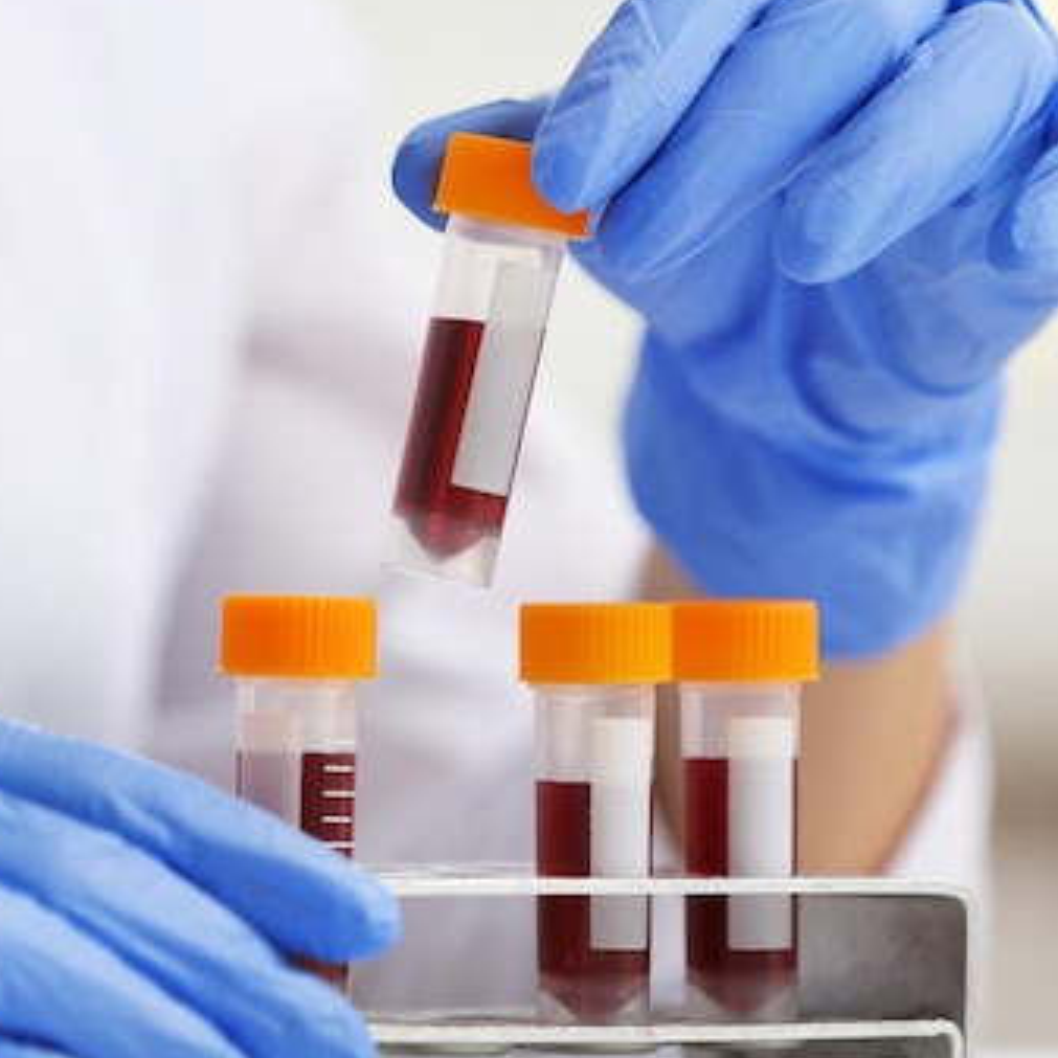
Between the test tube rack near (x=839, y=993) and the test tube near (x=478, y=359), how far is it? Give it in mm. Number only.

108

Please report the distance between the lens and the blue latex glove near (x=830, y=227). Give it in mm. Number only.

596

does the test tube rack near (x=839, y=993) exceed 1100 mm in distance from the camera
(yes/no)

No

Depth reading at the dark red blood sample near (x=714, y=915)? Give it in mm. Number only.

595

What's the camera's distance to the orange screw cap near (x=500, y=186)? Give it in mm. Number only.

600

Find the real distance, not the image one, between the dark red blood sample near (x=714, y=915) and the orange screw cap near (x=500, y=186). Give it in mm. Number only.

110

